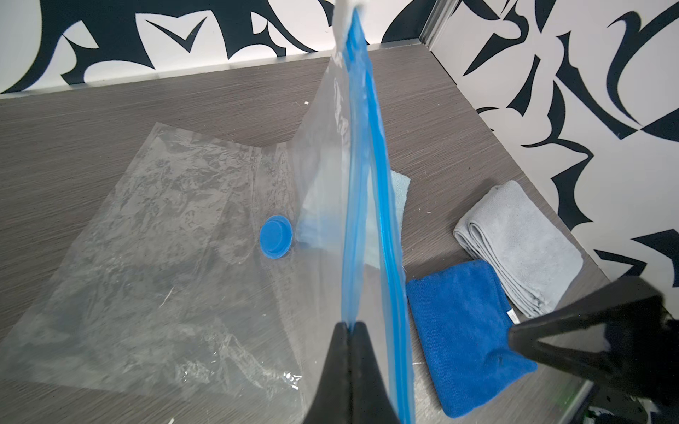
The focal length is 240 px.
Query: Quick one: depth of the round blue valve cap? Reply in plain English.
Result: The depth at the round blue valve cap is 31.0 cm.
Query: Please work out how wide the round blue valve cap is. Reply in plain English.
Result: A grasp on the round blue valve cap requires a jaw opening of about 4.2 cm.
